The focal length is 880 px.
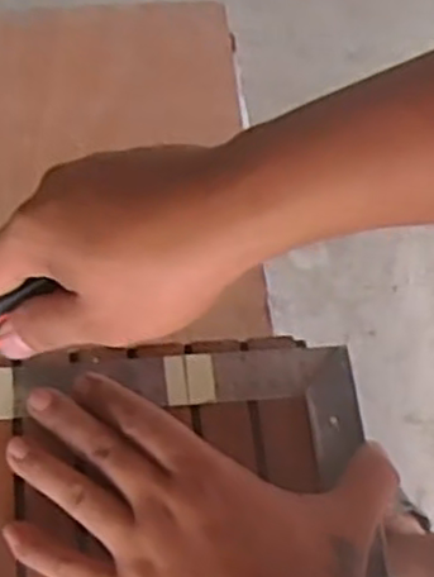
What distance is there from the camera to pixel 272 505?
39.3 cm

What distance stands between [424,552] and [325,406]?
0.86 meters

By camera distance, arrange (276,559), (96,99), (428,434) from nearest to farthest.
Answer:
(276,559) < (96,99) < (428,434)

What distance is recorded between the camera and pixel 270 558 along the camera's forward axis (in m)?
0.37

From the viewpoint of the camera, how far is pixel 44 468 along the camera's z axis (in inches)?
16.20

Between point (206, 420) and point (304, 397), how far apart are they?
0.05 meters

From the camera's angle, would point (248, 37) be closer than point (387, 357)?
No

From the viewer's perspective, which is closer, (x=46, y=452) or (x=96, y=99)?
(x=46, y=452)

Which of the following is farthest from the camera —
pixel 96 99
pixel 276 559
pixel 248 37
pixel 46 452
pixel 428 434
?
pixel 248 37

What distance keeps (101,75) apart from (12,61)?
6.1 centimetres

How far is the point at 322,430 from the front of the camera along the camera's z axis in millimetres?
455

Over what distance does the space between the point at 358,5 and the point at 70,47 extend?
1420 mm

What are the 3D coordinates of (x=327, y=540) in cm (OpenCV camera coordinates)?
(4.9, 11.2, 38.9)

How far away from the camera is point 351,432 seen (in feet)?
1.50

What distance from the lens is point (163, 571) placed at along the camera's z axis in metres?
0.38

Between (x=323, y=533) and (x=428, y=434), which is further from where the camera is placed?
(x=428, y=434)

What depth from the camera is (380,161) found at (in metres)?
0.32

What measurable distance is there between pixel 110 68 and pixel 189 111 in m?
0.07

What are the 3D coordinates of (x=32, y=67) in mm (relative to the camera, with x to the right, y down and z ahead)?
(-123, -147, 588)

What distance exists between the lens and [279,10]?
1.91m

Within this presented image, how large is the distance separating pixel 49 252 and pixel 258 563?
0.16 m

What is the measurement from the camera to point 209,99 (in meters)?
0.60

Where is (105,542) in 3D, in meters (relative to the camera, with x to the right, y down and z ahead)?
(-0.050, 0.115, 0.393)
